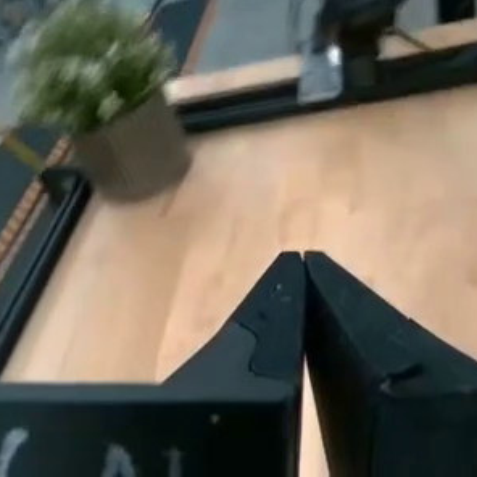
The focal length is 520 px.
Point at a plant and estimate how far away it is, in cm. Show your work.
Pixel: (91, 60)
Edge pixels: (21, 114), (144, 20)
Size in the image = sqrt((144 - 21)^2 + (114 - 20)^2) = 155 px
Physical size: about 16.6 cm
Depth = focal length * physical size / size in the image = 520 * 16.6 / 155 = 55.7 cm
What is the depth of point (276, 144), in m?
0.65
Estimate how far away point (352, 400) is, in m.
0.07
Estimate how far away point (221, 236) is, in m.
0.55
